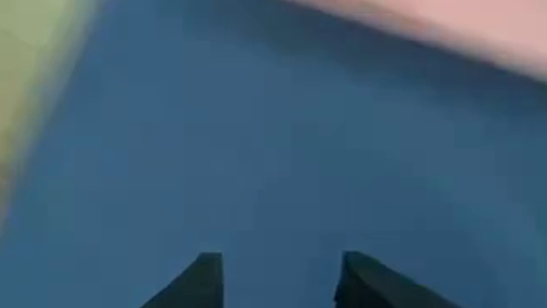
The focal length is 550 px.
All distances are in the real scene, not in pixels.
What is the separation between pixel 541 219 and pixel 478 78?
0.114ft

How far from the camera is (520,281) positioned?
0.410ft

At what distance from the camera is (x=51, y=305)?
6.38 inches

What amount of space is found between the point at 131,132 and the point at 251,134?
0.04 m

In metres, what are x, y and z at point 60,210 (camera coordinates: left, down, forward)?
(0.065, 0.017, 0.163)

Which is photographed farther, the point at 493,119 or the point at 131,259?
the point at 131,259

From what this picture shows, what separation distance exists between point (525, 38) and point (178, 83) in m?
0.09

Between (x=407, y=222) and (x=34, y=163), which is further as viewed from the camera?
(x=34, y=163)

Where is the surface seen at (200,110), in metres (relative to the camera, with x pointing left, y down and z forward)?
(0.020, -0.012, 0.151)

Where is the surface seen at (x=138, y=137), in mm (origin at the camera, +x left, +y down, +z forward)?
(39, -4, 157)

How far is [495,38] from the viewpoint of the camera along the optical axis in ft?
0.42

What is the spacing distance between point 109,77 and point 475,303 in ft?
0.38

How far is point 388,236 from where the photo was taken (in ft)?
0.44

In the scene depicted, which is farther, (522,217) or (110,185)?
(110,185)

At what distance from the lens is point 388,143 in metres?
0.14

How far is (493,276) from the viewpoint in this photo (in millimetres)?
127

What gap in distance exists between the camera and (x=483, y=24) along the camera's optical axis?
13.0 cm

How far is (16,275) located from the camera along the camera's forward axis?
0.17m

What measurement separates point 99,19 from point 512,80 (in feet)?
0.38

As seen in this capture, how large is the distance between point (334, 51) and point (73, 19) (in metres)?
0.08

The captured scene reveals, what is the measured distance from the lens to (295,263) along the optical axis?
14.0cm
